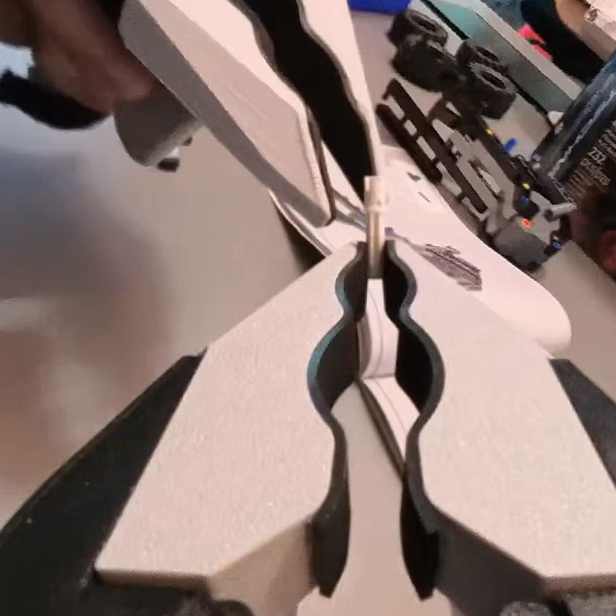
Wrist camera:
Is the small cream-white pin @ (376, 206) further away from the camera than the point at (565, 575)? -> Yes
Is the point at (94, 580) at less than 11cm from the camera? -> Yes
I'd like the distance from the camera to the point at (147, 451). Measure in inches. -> 3.2in
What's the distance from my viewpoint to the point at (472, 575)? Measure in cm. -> 6.8cm
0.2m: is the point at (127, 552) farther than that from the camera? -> No
